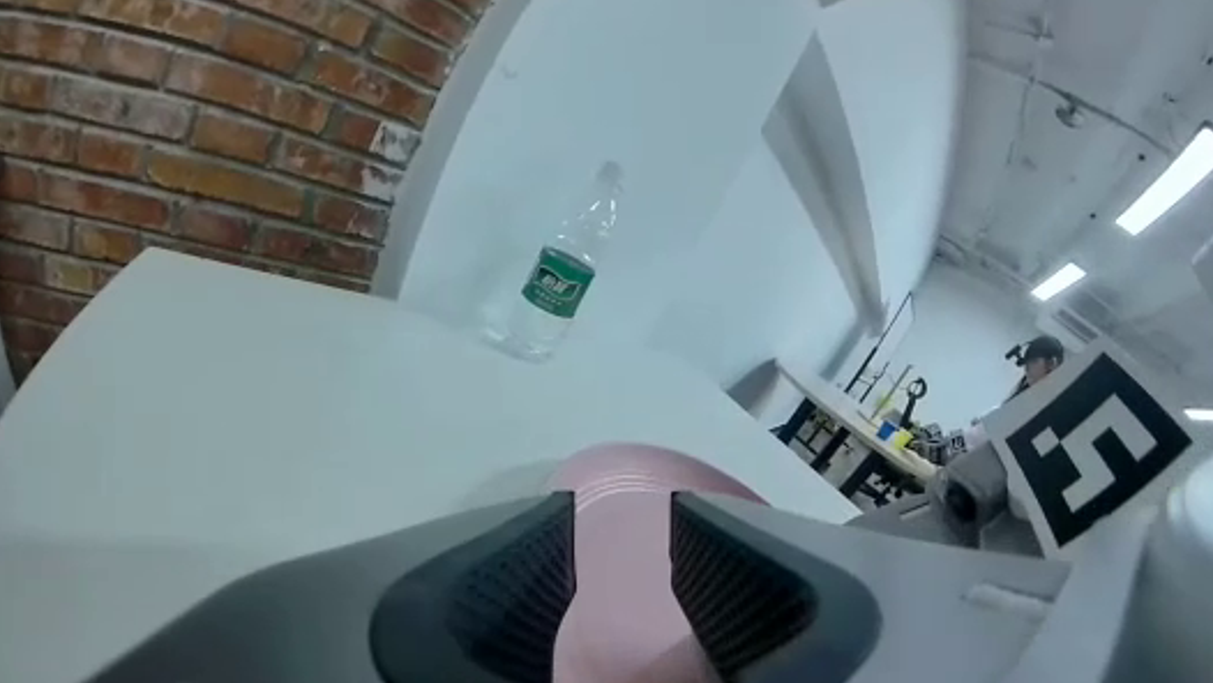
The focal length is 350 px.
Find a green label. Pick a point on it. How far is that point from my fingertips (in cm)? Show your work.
Where the fingertips would meet: pixel (640, 500), depth ≈ 11.0 cm
Green label: pixel (559, 280), depth ≈ 33.2 cm
Forward = object depth - fingertip depth = 33.2 - 11.0 = 22.2 cm
Right of the fingertips ≈ -6.4 cm
Down from the fingertips ≈ -11.2 cm
Straight-line distance = √(forward² + right² + down²) = √(22.2² + (-6.4)² + (-11.2)²) = 25.7 cm
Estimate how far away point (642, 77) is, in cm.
34.4
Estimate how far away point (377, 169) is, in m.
0.39
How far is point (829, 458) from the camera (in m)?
1.68
